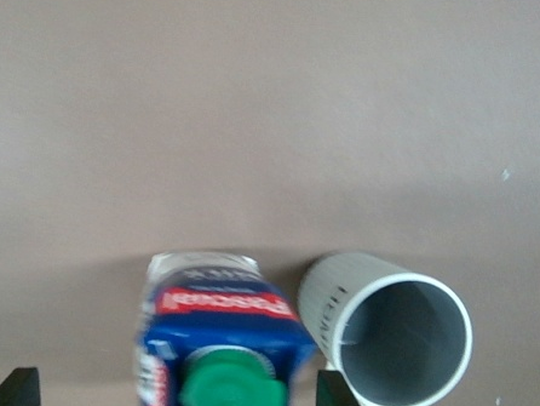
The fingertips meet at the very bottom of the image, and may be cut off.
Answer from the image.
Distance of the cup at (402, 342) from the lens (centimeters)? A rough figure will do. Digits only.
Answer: 32
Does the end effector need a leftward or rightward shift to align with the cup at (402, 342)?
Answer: right
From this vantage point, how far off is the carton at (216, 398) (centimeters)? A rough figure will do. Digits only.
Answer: 16
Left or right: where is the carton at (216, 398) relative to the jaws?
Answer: right
